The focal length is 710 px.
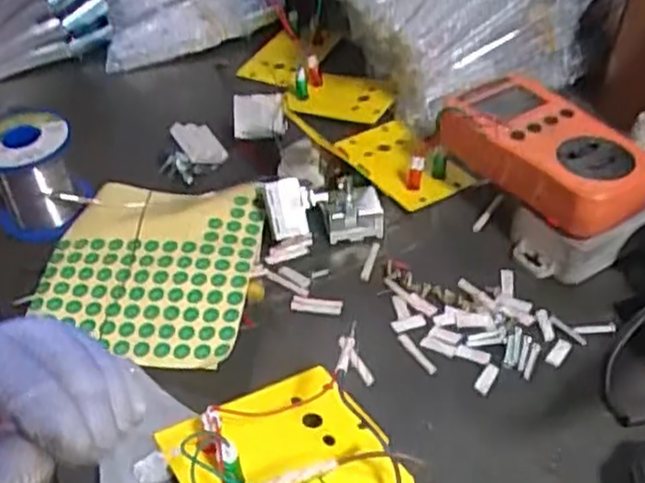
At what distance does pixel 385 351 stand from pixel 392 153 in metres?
0.18

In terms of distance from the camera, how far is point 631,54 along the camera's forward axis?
55.8 cm

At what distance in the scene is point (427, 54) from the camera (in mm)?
529

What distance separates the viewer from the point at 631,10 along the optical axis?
547 mm

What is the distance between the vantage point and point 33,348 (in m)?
0.23

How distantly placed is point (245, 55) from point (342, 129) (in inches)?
6.21

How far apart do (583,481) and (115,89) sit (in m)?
0.52

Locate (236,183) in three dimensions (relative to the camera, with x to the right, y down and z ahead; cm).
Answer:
(-6.1, -4.1, 50.3)

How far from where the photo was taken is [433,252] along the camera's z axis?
460 mm

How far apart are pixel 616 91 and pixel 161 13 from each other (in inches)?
16.17

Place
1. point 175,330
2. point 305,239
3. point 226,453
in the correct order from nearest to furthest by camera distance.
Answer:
point 226,453 < point 175,330 < point 305,239

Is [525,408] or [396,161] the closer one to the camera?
[525,408]

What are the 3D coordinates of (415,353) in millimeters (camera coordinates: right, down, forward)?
(52, 63, 403)

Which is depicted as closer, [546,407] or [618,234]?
[546,407]

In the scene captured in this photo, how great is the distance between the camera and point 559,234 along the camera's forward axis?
1.389 feet

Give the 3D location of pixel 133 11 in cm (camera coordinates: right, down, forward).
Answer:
(-18.3, -22.3, 67.9)

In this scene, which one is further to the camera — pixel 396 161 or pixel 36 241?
pixel 396 161

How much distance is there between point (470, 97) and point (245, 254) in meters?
0.18

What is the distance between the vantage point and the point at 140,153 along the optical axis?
0.68 meters

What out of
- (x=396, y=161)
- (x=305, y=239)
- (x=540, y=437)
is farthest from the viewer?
(x=396, y=161)

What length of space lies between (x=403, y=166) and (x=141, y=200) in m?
0.19

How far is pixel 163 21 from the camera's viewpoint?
0.67 m

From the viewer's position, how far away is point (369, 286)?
438mm
